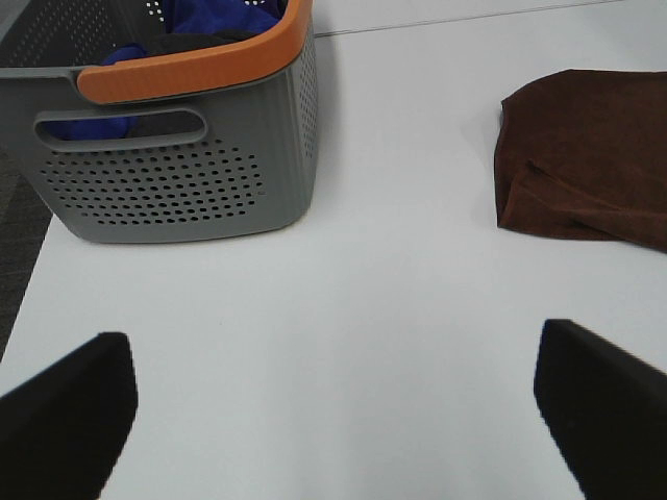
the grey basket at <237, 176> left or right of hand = Left
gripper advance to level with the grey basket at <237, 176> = 298 millimetres
